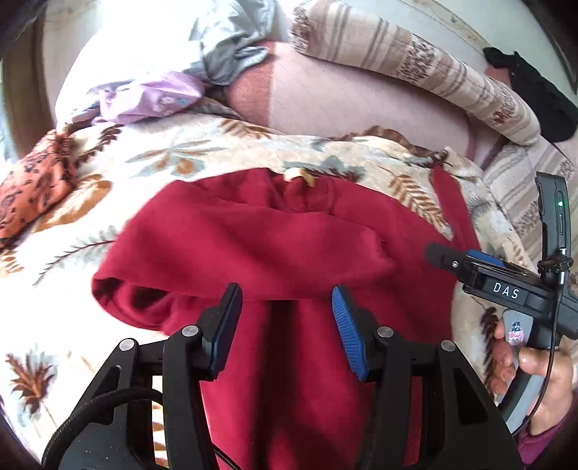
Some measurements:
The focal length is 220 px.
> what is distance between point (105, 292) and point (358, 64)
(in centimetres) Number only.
56.7
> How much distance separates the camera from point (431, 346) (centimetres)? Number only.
6.9
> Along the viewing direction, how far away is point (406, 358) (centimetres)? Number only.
6.1
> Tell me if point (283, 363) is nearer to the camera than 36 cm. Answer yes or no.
Yes
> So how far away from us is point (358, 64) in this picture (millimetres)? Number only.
359
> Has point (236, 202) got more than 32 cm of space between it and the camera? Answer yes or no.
No
